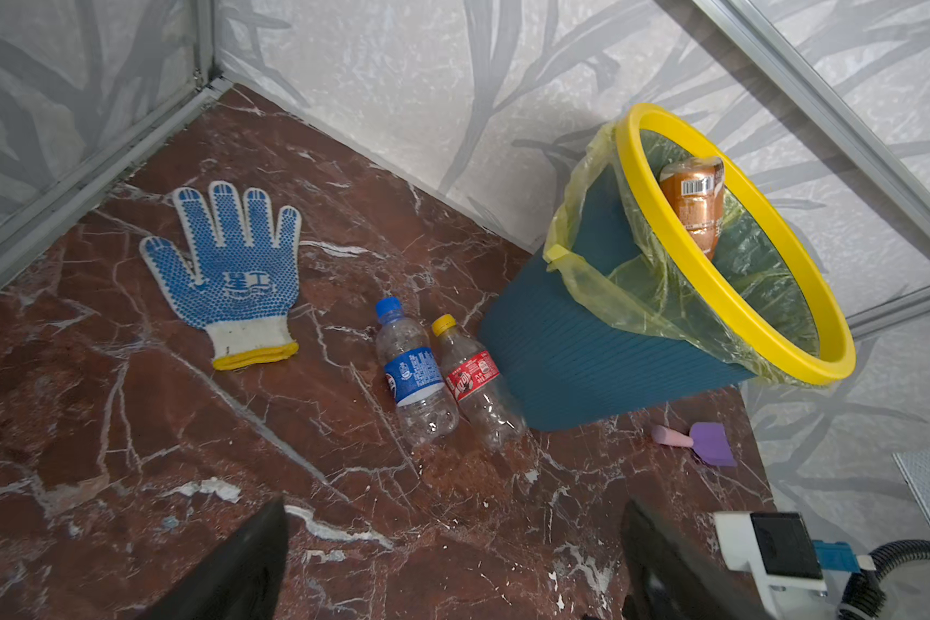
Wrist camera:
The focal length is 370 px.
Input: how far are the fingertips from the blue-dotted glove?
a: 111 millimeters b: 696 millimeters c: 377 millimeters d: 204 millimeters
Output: c
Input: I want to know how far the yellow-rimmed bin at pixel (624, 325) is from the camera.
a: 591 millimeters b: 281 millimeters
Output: b
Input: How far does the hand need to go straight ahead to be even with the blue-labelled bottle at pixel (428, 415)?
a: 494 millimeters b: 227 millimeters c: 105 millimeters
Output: b
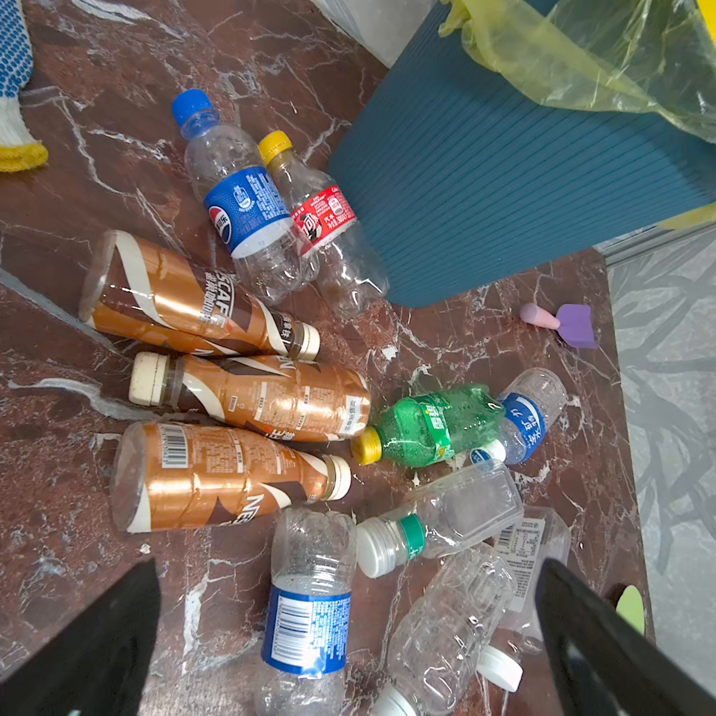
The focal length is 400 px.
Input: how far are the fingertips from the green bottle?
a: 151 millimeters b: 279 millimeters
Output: b
